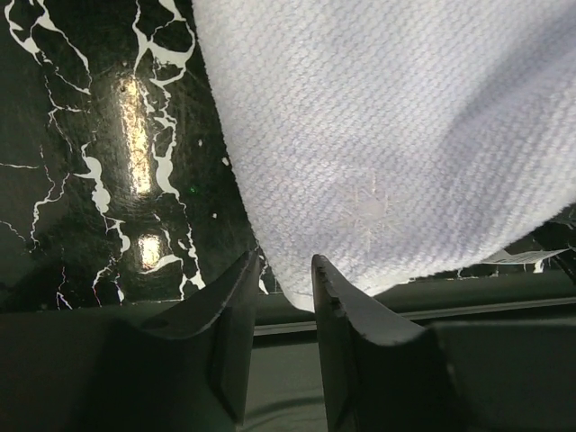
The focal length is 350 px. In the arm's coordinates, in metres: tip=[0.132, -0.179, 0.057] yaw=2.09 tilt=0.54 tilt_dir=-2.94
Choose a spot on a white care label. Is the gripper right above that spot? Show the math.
White care label: pixel (531, 256)
Where the gripper would land: (275, 240)
Offset right in the picture ≈ 0.171 m
Offset up in the picture ≈ -0.030 m
Picture right, in the arm's axes = (cos(yaw), sin(yaw)) = (cos(2.09), sin(2.09)) = (-0.496, 0.868)
Picture up, in the arm's axes = (-sin(yaw), cos(yaw)) = (-0.868, -0.496)
Move = offset right × picture right + offset up × picture up = 0.171 × (-0.496, 0.868) + (-0.030) × (-0.868, -0.496) = (-0.059, 0.163) m
New position = tip + move = (0.132, -0.179) + (-0.059, 0.163) = (0.073, -0.016) m
Length of the move = √((-0.059)² + 0.163²) = 0.173 m
Lined up (within 0.02 m)? 0.173 ≥ 0.02, so no
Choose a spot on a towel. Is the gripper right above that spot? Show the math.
Towel: pixel (400, 130)
Where the gripper would land: (275, 240)
Offset right in the picture ≈ 0.069 m
Offset up in the picture ≈ 0.050 m
Picture right, in the arm's axes = (cos(yaw), sin(yaw)) = (cos(2.09), sin(2.09)) = (-0.496, 0.868)
Picture up, in the arm's axes = (-sin(yaw), cos(yaw)) = (-0.868, -0.496)
Move = offset right × picture right + offset up × picture up = 0.069 × (-0.496, 0.868) + 0.050 × (-0.868, -0.496) = (-0.078, 0.035) m
New position = tip + move = (0.132, -0.179) + (-0.078, 0.035) = (0.054, -0.144) m
Length of the move = √((-0.078)² + 0.035²) = 0.085 m
Lined up (within 0.02 m)? 0.085 ≥ 0.02, so no
